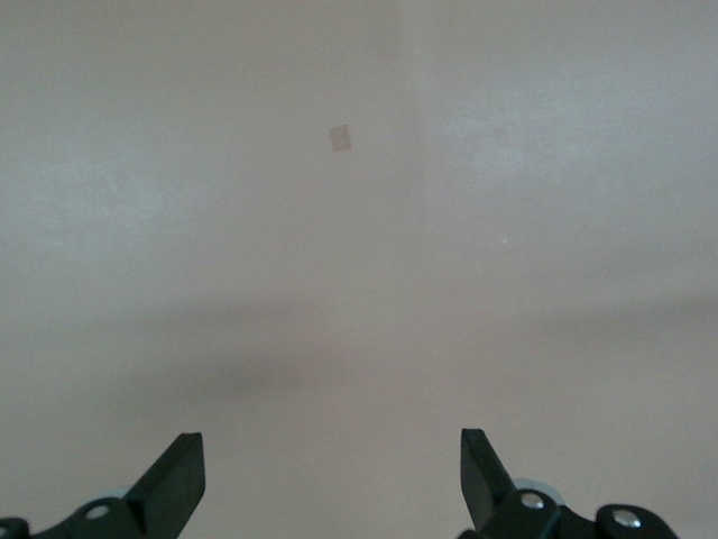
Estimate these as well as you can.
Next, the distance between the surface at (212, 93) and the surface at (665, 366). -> 67.9 centimeters
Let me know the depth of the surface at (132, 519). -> 10.3 centimeters
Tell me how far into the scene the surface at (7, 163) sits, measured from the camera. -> 54.5 centimeters
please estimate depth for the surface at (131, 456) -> 59.4 centimeters
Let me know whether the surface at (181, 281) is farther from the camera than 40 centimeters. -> yes
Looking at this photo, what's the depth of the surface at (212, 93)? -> 53.2 centimeters
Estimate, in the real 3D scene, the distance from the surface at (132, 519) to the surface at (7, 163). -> 62.4 centimeters
